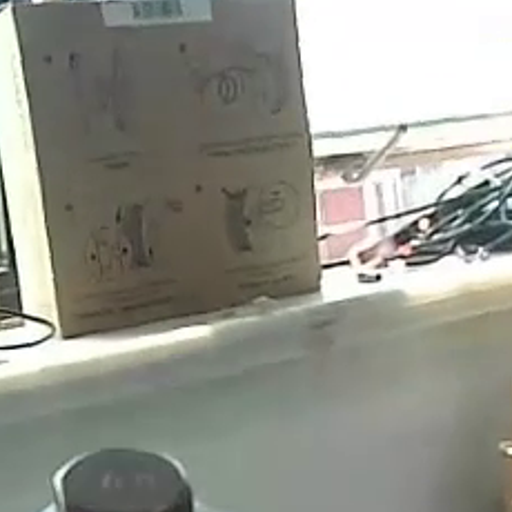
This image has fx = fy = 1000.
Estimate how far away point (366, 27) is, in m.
1.254
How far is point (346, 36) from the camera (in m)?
1.241
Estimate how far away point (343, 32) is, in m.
1.238
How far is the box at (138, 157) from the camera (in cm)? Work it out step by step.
Physical size ≈ 19.5 cm
Endpoints: (3, 174), (308, 138)
Size in pixels = √((308 − 3)² + (174 − 138)²) = 307 px
Depth = focal length × physical size ÷ size in pixels = 1000 × 19.5 ÷ 307 = 63.5 cm
